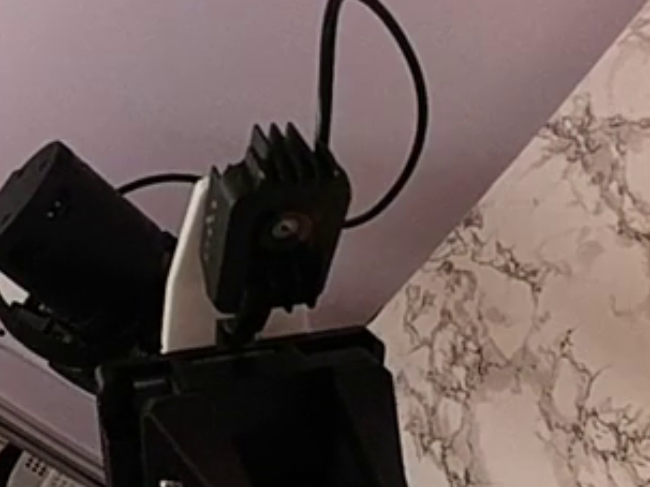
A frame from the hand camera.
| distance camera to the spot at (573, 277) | 52.7 cm |
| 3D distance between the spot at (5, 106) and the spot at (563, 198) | 54.2 cm |
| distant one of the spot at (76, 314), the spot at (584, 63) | The spot at (584, 63) |
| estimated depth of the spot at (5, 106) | 69.3 cm |
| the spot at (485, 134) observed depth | 76.4 cm |
